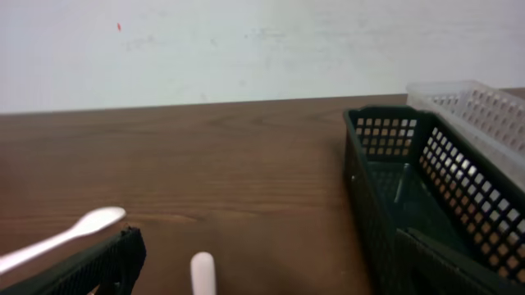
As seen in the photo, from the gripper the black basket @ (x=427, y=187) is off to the right.
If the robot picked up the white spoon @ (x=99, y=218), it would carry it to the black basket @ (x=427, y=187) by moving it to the right in the frame.
